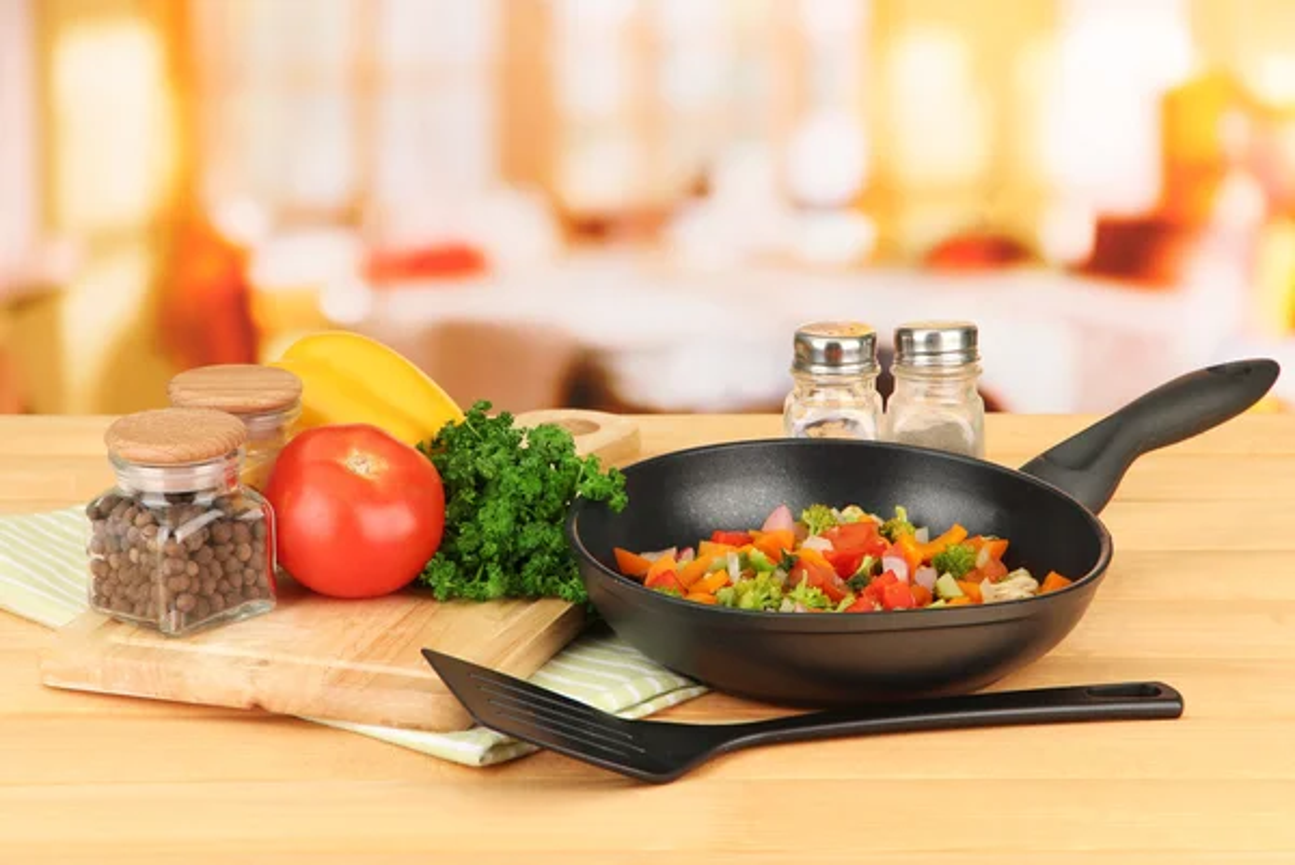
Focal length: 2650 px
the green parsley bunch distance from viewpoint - 1168 mm
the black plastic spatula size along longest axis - 272 mm
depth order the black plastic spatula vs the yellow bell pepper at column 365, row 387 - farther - the yellow bell pepper
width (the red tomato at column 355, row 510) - 75 mm
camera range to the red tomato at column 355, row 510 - 1150 mm
